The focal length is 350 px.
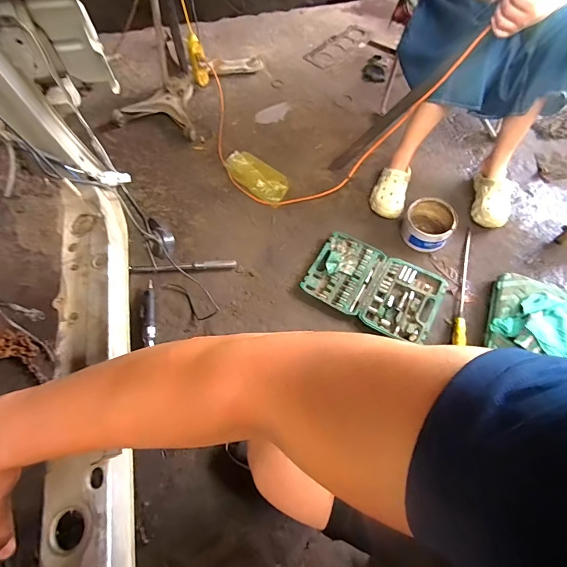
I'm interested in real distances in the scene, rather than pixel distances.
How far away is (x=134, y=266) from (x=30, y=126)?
609 mm

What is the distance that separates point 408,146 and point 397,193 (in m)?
0.159

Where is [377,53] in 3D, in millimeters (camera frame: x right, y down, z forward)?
(437, -1063, 1621)

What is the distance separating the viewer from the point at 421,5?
1059 mm

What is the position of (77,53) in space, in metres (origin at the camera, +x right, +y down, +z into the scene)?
(-0.285, -0.318, 0.485)

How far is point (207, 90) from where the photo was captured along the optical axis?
1.529 metres

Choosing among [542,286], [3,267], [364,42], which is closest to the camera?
[542,286]

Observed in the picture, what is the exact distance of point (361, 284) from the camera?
1.078 meters

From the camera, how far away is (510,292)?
103.8 centimetres

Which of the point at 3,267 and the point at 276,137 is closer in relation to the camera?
the point at 3,267

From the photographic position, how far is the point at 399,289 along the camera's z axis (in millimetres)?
1067

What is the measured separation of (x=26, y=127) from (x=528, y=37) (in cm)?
109.9

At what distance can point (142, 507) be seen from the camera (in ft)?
2.708

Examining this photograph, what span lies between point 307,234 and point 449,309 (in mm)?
500

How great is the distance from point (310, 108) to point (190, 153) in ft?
1.784

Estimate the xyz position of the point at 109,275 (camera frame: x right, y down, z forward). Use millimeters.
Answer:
(-267, -12, 538)

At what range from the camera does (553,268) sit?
112.0 centimetres

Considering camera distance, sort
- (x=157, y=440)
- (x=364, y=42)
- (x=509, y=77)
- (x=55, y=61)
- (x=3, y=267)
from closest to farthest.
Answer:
(x=157, y=440) < (x=55, y=61) < (x=509, y=77) < (x=3, y=267) < (x=364, y=42)

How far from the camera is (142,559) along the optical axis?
0.788 metres

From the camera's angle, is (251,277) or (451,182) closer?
(251,277)

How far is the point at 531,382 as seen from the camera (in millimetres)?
165

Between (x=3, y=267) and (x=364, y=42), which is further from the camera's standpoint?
(x=364, y=42)

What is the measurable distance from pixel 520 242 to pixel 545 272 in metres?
0.124
